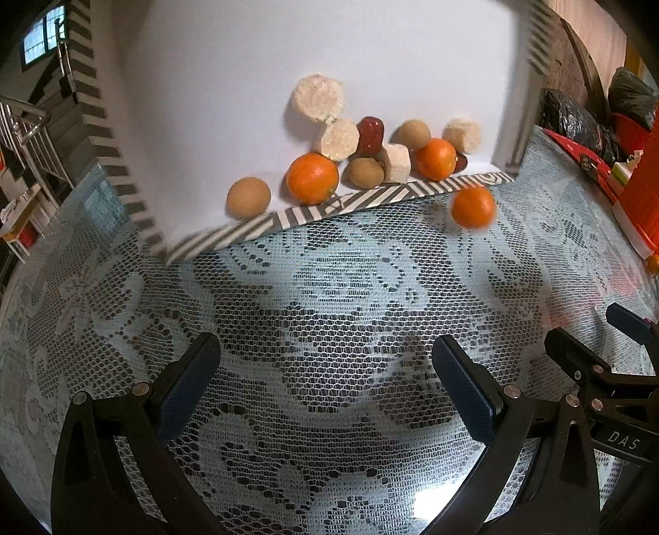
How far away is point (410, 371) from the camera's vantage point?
0.11 m

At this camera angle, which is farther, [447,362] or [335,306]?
[335,306]

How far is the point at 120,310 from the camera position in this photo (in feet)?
0.42

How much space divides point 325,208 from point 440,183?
0.336ft

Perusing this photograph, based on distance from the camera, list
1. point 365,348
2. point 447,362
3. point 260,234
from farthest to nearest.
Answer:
point 260,234 → point 365,348 → point 447,362

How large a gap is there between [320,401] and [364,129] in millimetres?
159

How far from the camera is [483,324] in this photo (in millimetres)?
127

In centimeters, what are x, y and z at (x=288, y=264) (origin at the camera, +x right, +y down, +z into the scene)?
(-2.3, -0.3, 15.0)

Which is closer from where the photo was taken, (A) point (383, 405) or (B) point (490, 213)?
(A) point (383, 405)

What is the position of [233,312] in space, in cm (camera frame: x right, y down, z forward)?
(-5.1, 2.3, 13.2)

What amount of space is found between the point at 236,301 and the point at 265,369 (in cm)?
4.3

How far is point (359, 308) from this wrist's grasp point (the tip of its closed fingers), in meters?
0.02

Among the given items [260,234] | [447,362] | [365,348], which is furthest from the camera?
[260,234]

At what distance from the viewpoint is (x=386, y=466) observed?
0.09 m

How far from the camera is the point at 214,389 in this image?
10.6cm

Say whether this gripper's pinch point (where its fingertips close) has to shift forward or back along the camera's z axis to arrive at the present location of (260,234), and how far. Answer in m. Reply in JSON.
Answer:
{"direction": "forward", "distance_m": 0.029}

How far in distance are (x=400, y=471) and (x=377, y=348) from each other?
0.07 meters

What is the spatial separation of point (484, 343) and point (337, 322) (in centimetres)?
8.7

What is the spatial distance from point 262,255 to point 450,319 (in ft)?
0.39

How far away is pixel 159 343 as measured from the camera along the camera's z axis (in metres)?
0.12

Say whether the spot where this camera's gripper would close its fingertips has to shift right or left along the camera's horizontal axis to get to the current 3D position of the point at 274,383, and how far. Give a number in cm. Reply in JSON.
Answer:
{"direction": "left", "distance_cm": 2.4}

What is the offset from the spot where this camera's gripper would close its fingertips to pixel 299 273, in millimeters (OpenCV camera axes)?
(-15, -33, 16)

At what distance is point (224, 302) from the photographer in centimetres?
13.5

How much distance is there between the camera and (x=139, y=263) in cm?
14.9

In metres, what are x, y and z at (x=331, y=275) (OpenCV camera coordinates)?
(0.003, 0.003, 0.146)

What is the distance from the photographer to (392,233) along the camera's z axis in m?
0.17

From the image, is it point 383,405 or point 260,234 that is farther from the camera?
point 260,234
